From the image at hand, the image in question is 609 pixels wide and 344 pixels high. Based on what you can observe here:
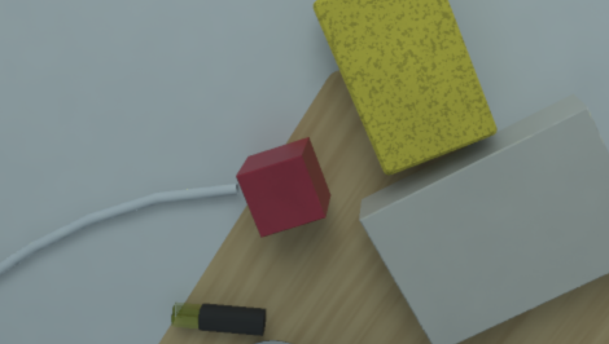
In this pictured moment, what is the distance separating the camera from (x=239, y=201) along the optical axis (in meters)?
0.416

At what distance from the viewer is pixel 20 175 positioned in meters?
0.425

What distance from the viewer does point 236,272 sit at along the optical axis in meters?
0.429

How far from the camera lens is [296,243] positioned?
1.379 feet

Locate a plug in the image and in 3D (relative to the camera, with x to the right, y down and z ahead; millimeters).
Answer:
[219, 318], at (-46, 80, 426)

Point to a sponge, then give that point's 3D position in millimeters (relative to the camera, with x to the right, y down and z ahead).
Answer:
[406,64], at (47, -50, 347)

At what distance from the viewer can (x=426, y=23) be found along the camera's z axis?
1.115 feet

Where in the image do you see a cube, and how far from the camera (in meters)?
[284,188], 0.374 meters

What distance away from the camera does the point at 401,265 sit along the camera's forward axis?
384mm

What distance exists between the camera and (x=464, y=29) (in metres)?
0.374

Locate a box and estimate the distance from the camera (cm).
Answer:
(505,224), 37.1 cm

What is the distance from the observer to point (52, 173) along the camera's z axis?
42.3cm
